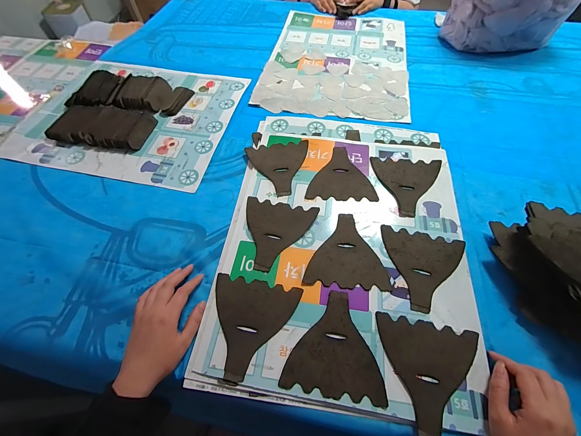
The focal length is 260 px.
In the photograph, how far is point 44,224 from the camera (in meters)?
0.466

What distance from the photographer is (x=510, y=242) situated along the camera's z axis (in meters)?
0.407

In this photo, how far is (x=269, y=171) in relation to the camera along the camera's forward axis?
1.707 ft

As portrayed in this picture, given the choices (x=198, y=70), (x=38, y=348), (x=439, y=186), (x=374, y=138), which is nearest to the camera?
(x=38, y=348)

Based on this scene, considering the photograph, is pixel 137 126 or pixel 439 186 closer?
pixel 439 186

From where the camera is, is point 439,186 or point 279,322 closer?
point 279,322

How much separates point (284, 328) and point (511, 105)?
72.1 cm

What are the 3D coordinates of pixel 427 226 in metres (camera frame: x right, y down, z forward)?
(0.235, 0.015, 0.449)

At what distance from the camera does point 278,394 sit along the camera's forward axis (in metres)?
0.331

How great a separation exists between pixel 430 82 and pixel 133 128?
0.729m

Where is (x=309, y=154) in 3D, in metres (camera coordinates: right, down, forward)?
(0.039, -0.131, 0.539)

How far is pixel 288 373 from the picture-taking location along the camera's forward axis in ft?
1.113

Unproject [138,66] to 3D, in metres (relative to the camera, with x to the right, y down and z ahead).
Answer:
(-0.424, -0.425, 0.730)

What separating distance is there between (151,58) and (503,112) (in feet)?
3.054

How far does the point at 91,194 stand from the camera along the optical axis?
0.503 metres

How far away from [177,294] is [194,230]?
12.6 centimetres

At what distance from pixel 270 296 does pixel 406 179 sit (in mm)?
334

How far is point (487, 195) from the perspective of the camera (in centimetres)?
48.6

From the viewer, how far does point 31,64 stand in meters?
0.737

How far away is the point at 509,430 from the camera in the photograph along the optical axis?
0.957 feet

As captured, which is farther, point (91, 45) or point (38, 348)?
point (91, 45)

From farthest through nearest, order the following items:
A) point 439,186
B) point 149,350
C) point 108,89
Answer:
point 108,89 → point 439,186 → point 149,350

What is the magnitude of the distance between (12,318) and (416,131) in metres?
0.787
